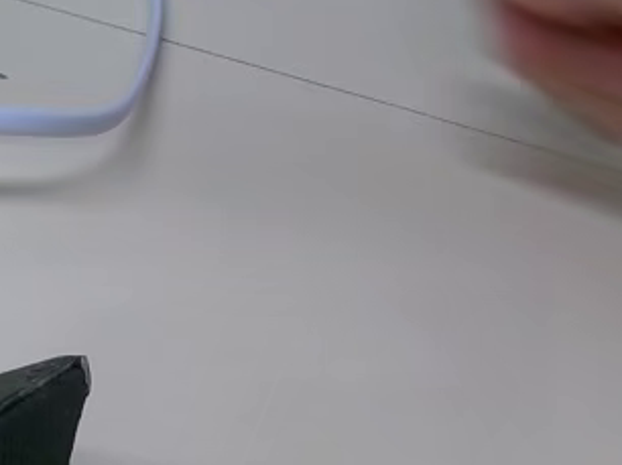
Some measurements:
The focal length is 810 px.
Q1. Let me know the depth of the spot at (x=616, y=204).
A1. 9.8 in

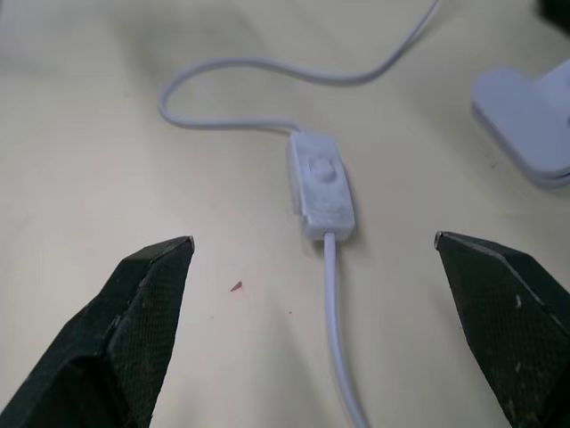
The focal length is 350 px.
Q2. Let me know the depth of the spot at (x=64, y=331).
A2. 2.4 in

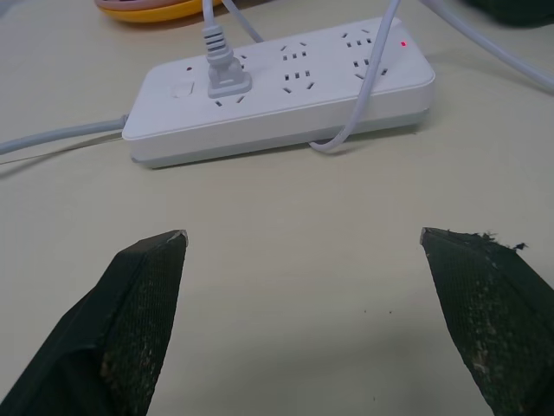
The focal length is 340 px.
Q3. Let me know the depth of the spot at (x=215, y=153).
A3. 8.5 in

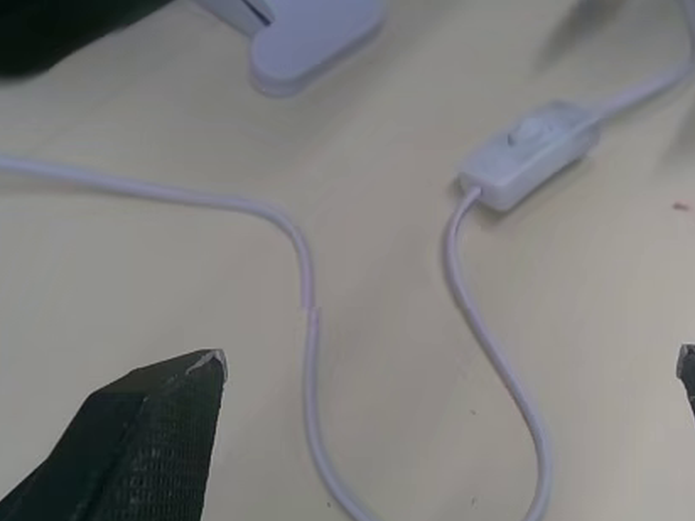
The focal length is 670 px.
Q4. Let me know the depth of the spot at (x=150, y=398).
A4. 3.1 in

